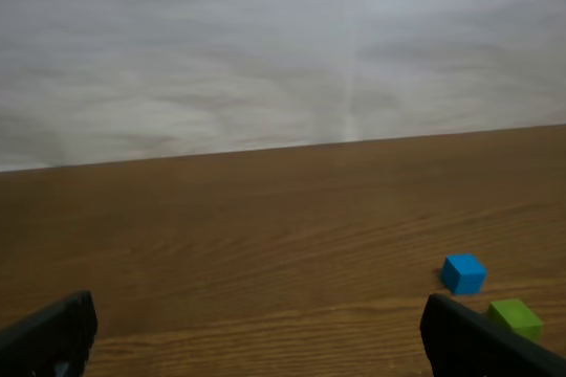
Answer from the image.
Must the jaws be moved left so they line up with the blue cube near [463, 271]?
nope

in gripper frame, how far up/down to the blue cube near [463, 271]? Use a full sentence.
For the arm to point straight at the blue cube near [463, 271], its up/down shift in the end effector's frame is 0.135 metres down.

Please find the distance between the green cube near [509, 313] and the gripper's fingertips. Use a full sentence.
The green cube near [509, 313] lies roughly 0.277 metres from the fingertips.

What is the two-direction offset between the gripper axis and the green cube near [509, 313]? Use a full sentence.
The in-plane displacement from the gripper axis to the green cube near [509, 313] amounts to 0.197 metres right and 0.136 metres down.

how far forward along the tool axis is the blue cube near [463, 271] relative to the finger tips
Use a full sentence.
To be level with the blue cube near [463, 271], the gripper must still advance 0.188 metres.

